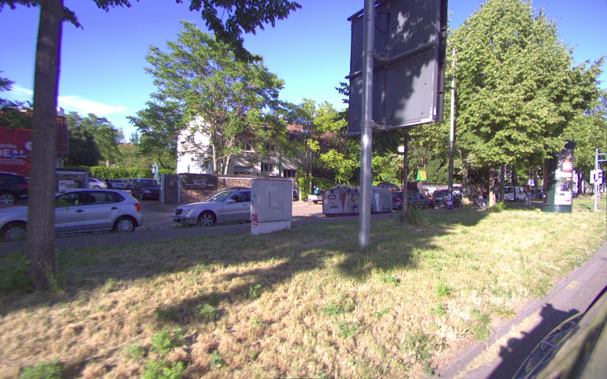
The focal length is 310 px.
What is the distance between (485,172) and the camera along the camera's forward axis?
63.3 metres

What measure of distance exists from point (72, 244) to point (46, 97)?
4505 millimetres

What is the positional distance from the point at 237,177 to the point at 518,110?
19811 millimetres

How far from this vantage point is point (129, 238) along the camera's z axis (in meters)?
7.87

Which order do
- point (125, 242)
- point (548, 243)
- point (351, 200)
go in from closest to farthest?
point (125, 242) < point (548, 243) < point (351, 200)

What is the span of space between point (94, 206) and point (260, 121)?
55.3 ft

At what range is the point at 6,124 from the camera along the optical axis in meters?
19.5

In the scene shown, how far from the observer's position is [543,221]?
459 inches

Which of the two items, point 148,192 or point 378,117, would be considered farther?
point 148,192

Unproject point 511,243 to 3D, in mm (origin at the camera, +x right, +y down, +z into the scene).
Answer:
(4843, 1270, 7174)

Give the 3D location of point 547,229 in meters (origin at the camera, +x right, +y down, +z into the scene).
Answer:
(7.73, 1.32, 9.78)

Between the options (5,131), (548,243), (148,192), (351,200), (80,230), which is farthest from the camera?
(148,192)

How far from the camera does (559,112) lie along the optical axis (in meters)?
15.3

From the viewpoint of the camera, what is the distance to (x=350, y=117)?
755 cm

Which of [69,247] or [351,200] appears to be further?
[351,200]

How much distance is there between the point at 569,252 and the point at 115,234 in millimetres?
10939

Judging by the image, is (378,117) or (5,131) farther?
(5,131)

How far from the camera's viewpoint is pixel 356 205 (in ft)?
52.1

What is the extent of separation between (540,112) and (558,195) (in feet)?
30.7

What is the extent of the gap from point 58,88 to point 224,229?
634 cm

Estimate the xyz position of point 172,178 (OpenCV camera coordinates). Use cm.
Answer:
(-940, -52, 2327)

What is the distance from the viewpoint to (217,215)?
11779 mm

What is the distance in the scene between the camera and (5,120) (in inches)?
774
